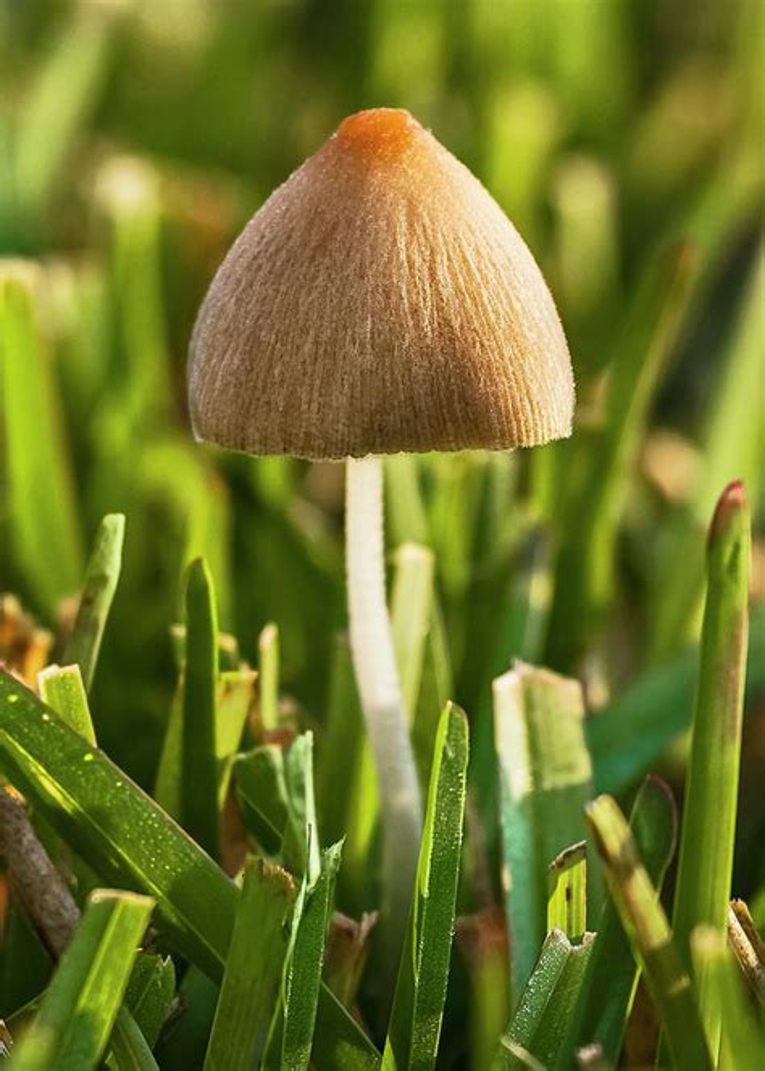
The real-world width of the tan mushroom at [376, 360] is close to 2 cm.
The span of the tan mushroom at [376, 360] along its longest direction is 4 cm.
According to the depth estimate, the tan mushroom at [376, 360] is 12 cm from the camera.
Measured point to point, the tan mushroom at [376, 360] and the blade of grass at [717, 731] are 3 cm apart.
